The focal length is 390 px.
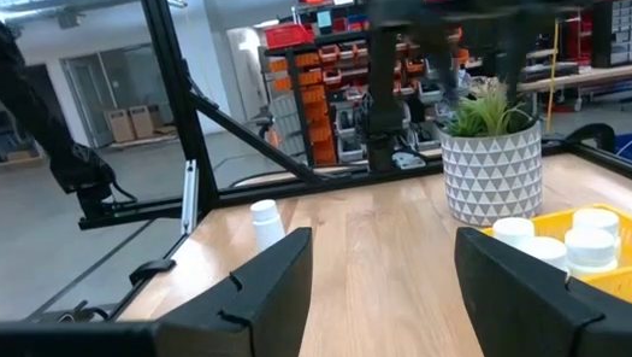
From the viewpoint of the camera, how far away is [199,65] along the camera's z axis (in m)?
5.08

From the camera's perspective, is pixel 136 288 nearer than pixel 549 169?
Yes

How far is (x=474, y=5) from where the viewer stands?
0.32 meters

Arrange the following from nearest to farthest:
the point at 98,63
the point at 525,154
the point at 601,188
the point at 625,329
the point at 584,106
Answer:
the point at 625,329
the point at 525,154
the point at 601,188
the point at 584,106
the point at 98,63

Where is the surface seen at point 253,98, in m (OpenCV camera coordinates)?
(-0.814, -1.057, 5.203)

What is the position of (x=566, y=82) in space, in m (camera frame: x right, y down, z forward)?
(1.402, -0.536, 2.051)

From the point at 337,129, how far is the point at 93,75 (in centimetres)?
399.1

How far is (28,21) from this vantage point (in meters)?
4.93

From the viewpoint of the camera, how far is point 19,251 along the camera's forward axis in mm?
3268

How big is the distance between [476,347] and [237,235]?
434 millimetres

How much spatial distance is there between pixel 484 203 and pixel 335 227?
0.746ft

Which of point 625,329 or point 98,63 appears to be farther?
point 98,63

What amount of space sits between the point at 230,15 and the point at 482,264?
5.40 meters

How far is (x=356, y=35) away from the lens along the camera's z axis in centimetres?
227.2

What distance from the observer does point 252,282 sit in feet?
0.24

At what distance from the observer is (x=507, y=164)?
47.6cm

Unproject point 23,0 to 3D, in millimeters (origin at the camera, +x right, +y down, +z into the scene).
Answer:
(-3468, -2115, 4863)

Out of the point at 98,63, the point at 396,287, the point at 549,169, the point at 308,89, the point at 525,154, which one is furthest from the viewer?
the point at 98,63

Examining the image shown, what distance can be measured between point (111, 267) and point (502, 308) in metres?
2.97

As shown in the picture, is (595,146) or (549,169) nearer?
(549,169)

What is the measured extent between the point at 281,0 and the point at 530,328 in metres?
5.33

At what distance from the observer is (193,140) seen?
0.76m

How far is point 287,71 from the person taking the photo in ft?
8.32
